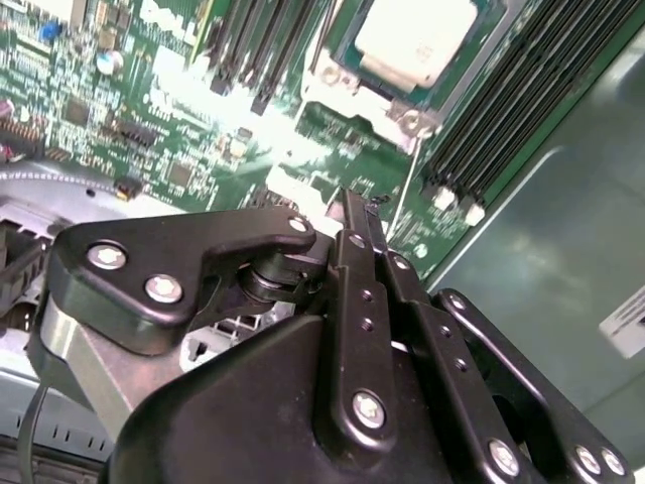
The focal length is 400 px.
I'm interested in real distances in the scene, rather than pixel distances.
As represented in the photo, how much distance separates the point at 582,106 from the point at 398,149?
91 mm

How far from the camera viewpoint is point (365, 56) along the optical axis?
0.18 meters

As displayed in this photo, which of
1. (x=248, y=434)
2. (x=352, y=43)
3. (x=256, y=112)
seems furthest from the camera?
(x=256, y=112)

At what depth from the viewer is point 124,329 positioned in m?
0.07

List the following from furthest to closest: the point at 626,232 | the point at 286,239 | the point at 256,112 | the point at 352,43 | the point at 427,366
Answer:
1. the point at 256,112
2. the point at 352,43
3. the point at 626,232
4. the point at 286,239
5. the point at 427,366

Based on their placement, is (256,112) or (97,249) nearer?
(97,249)

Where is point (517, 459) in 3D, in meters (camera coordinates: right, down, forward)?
(0.033, 0.037, 0.066)

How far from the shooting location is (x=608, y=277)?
0.15 m

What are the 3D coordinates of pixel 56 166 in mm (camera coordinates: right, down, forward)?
(-159, -44, 237)

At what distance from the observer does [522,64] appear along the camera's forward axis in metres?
0.19

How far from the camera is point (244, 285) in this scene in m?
0.11

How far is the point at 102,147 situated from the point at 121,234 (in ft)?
0.55

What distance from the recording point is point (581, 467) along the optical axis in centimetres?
7.7

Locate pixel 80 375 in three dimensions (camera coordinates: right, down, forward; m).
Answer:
(-0.043, 0.024, 0.070)

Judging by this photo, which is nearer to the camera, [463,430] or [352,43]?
[463,430]

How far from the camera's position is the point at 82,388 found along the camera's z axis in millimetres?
70

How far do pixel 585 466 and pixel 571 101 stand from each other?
0.18 meters

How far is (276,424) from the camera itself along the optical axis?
60 mm

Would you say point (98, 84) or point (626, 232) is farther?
point (98, 84)

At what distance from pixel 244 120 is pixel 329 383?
0.17 meters

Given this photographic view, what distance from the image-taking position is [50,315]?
0.232 feet

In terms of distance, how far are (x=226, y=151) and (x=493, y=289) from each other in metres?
0.16

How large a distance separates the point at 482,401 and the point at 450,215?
16.9cm
